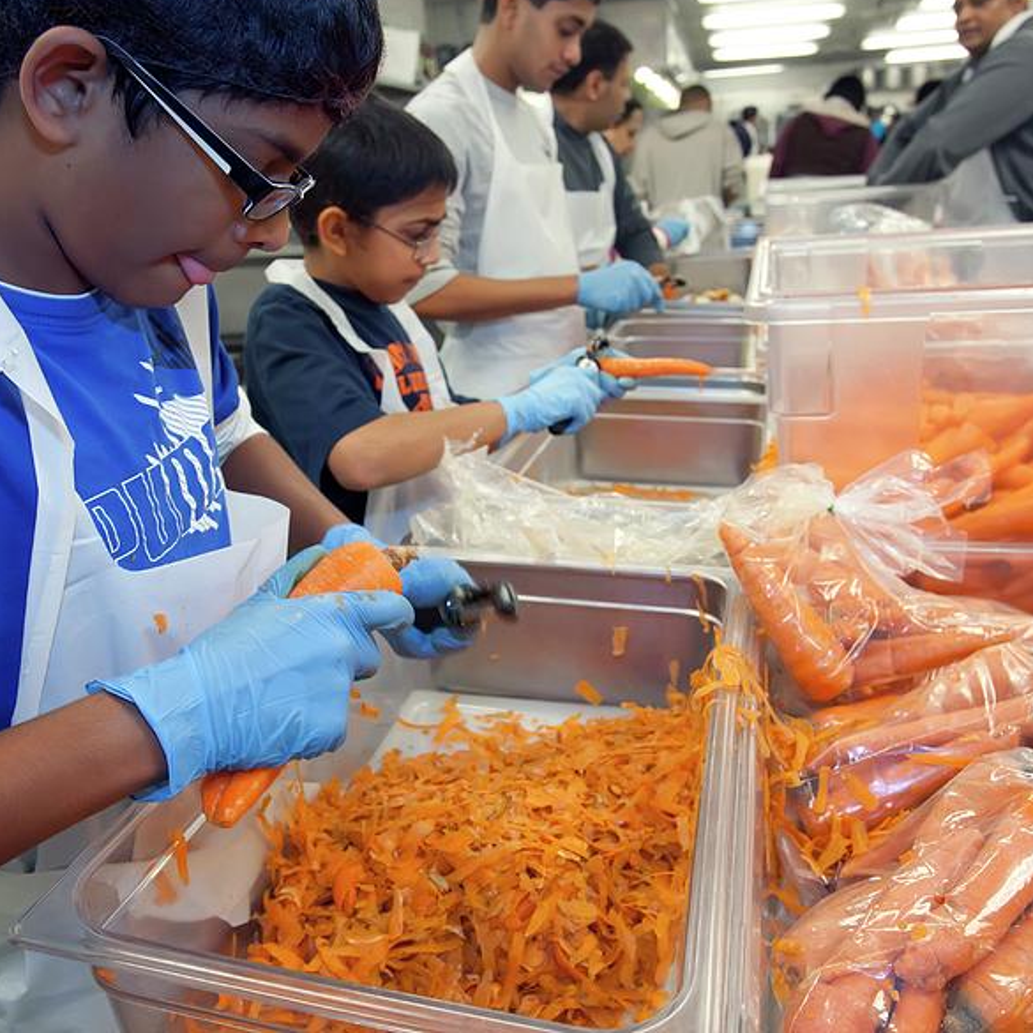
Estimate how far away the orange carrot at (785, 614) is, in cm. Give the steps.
Edges: (723, 523), (841, 696)
Physical size ≈ 24.5 cm
Apparent size = √((841 − 723)² + (696 − 523)²) = 209 px
Focal length ≈ 930 px
Distance = focal length × physical size ÷ apparent size = 930 × 24.5 ÷ 209 = 109.0 cm
